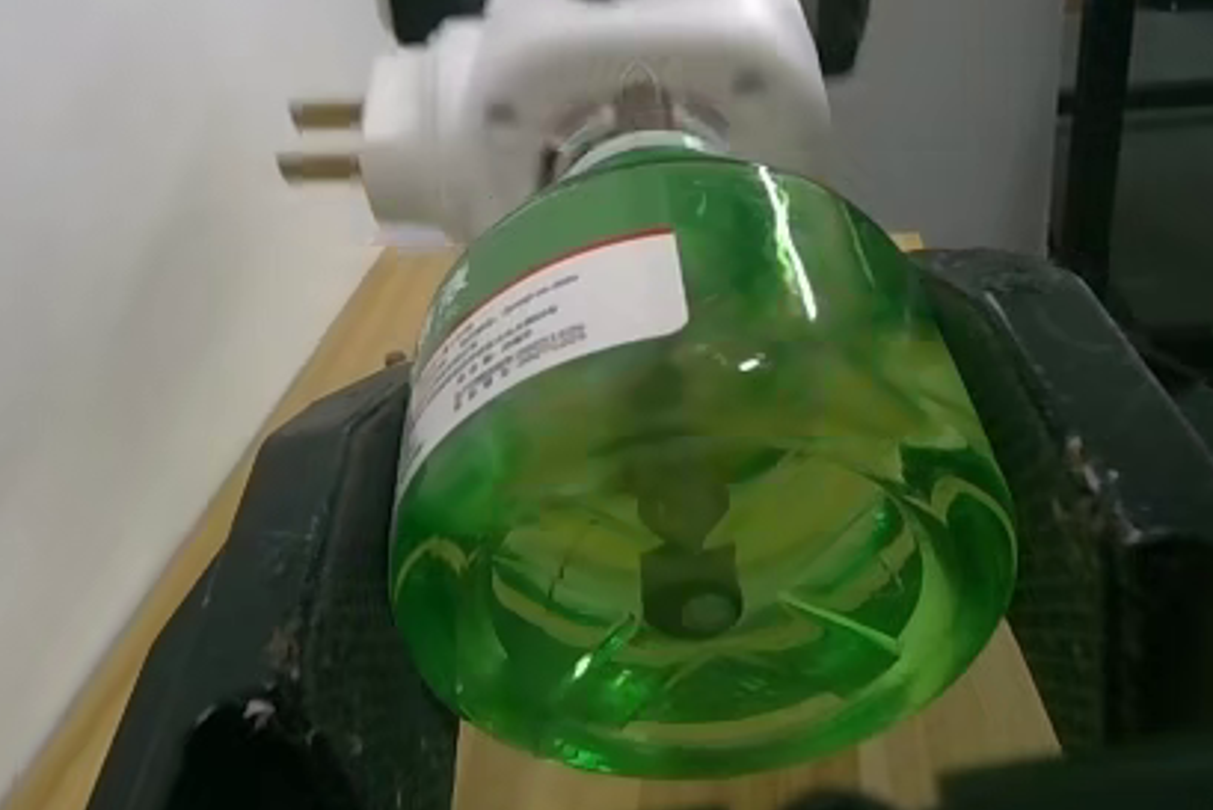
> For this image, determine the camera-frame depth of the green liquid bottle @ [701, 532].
That's 8.0 cm.
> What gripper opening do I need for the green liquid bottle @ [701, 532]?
That'd be about 4.1 cm.
